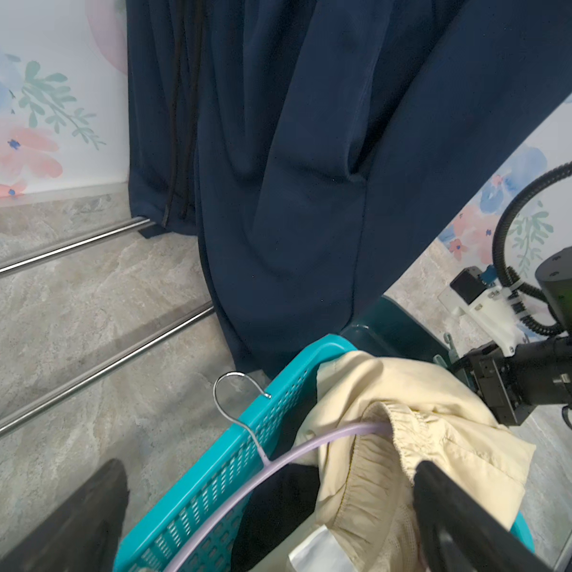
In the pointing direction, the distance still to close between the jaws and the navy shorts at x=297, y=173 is 7 in.
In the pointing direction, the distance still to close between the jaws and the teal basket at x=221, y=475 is 4 in.
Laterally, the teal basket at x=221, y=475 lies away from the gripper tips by 2 in to the left.
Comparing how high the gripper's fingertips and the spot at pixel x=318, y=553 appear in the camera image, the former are higher.
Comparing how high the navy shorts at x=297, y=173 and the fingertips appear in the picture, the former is higher.
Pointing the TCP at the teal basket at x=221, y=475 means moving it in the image down.
